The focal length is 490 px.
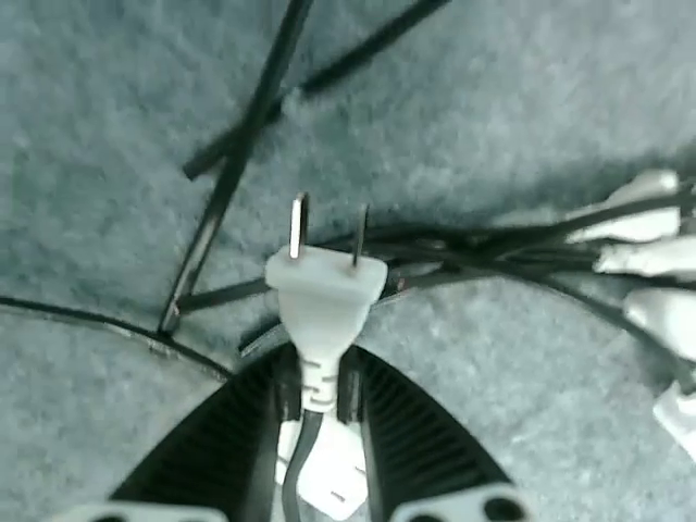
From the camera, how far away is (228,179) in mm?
141

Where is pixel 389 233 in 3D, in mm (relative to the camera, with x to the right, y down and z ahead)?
(9, -9, 157)

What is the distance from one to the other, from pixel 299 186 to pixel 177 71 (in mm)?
48

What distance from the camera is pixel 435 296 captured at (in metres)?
0.17

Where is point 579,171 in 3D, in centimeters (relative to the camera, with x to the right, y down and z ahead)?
(7.4, -3.1, 16.6)

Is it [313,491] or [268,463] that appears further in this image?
[313,491]

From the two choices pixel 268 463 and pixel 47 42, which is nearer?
pixel 268 463

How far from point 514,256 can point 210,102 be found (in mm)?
104

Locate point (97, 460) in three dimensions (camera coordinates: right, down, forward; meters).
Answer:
(-0.089, 0.067, 0.166)

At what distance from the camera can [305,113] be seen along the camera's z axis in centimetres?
15.0

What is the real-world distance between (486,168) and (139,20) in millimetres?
112

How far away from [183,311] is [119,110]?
0.201ft

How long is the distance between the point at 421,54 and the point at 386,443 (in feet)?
0.37

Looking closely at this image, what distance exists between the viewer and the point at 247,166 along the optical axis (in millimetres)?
151

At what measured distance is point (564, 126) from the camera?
162 mm

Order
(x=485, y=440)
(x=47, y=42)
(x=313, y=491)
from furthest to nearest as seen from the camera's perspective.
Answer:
1. (x=485, y=440)
2. (x=313, y=491)
3. (x=47, y=42)

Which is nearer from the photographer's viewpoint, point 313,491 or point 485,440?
point 313,491

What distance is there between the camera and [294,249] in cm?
9.9

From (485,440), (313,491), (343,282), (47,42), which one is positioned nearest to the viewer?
(343,282)

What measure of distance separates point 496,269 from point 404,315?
0.04 meters

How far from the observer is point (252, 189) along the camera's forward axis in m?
0.15

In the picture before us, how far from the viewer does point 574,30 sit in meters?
0.16

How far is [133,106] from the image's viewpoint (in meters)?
0.14
